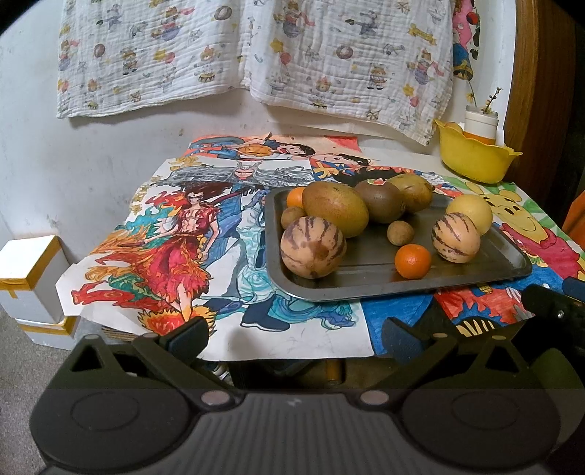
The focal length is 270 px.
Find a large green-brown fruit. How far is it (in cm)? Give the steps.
Pixel: (338, 203)
Edge pixels: (305, 187), (367, 223)
Apparent size = sqrt((367 - 305)^2 + (223 - 187)^2) = 72 px
True size: about 7.1 cm
Distance from the camera = focal length * true size / apparent size = 270 * 7.1 / 72 = 26.6 cm
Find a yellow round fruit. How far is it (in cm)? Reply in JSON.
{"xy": [474, 206], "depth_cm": 26.9}
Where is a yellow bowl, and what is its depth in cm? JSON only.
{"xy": [476, 160], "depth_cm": 44.6}
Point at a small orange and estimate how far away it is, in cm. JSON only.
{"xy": [413, 259], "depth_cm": 21.5}
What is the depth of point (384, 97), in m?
0.504
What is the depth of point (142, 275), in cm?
21.5
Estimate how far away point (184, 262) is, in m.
0.238
